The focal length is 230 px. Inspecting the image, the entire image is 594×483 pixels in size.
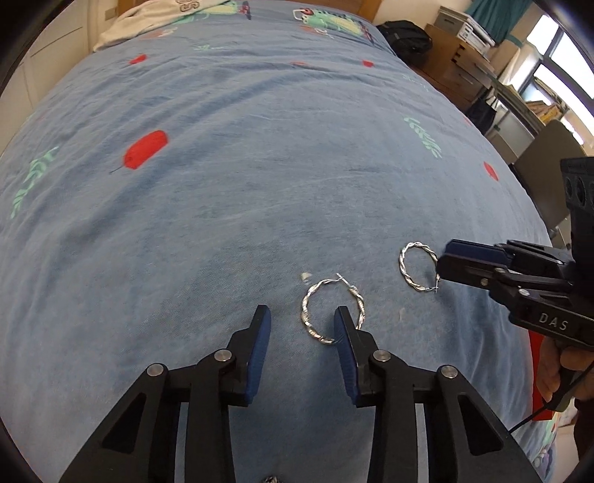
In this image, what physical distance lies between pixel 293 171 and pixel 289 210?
38 millimetres

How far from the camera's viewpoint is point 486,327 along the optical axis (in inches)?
5.85

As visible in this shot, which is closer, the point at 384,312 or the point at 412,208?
the point at 384,312

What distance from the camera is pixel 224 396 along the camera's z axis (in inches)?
2.52

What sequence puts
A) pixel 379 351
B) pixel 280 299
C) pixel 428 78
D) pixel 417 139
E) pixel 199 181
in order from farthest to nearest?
pixel 428 78 > pixel 417 139 > pixel 199 181 > pixel 280 299 > pixel 379 351

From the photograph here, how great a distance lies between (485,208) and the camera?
237 mm

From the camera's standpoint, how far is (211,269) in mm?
123

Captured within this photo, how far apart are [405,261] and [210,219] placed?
13.8 centimetres

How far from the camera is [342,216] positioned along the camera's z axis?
6.24 inches

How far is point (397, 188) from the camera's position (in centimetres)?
18.9

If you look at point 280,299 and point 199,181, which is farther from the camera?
point 199,181

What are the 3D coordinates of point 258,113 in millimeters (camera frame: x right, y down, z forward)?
(-43, -140, 195)

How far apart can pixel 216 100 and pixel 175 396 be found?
256 mm

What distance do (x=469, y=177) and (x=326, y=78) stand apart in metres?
0.27

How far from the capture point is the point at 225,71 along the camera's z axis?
230 millimetres

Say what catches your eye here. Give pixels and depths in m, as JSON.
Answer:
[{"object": "bedspread", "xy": [259, 167], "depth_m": 0.163}]

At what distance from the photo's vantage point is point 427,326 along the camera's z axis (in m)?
0.14

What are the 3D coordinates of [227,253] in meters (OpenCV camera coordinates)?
(-0.044, 0.000, 0.129)
